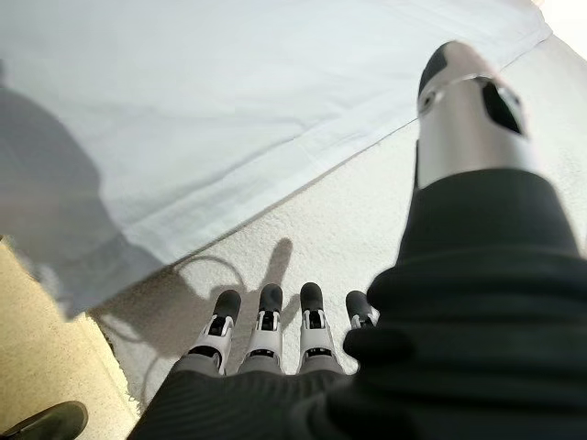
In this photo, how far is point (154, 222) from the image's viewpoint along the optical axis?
25.0 centimetres

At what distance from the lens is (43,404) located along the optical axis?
1.440 ft

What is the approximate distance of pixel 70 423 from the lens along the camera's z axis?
43.2 centimetres

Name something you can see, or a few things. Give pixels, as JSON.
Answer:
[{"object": "pale sheet", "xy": [302, 229]}]

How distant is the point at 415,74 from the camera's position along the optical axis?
383 mm
